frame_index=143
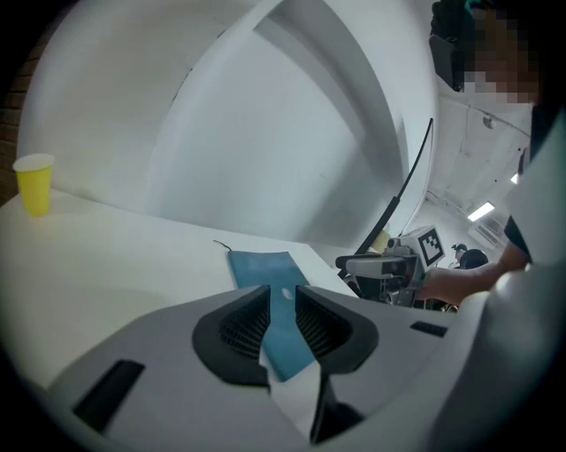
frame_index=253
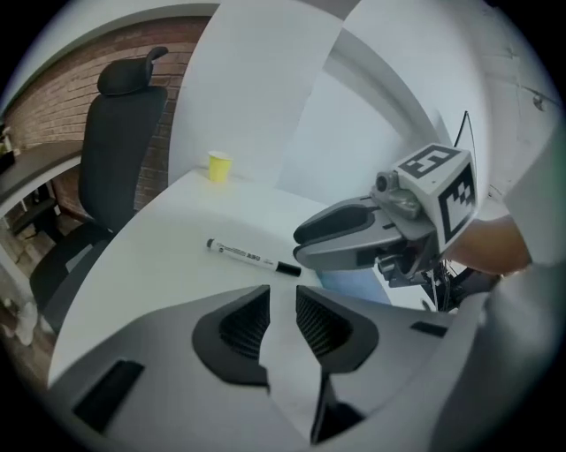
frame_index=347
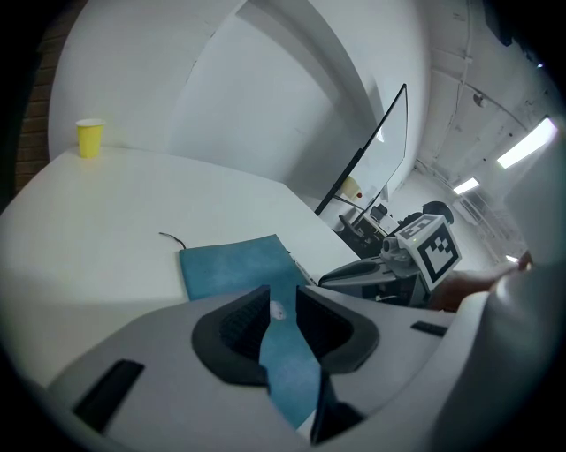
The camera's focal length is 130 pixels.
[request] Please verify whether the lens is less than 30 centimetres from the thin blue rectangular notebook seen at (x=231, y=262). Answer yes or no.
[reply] Yes
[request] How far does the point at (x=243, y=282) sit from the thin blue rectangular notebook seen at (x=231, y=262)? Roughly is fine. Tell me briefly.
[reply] Roughly 3 centimetres.
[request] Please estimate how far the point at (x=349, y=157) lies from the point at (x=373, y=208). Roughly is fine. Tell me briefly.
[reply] I get 254 centimetres.
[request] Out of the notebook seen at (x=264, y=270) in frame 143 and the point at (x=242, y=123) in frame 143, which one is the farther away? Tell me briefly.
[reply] It's the point at (x=242, y=123) in frame 143.
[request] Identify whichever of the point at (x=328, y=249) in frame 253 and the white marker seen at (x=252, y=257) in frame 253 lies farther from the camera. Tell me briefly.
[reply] The white marker seen at (x=252, y=257) in frame 253, by depth.
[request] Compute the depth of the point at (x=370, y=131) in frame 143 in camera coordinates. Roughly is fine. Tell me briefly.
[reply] 59 centimetres, roughly.
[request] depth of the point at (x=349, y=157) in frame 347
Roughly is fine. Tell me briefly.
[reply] Approximately 112 centimetres.
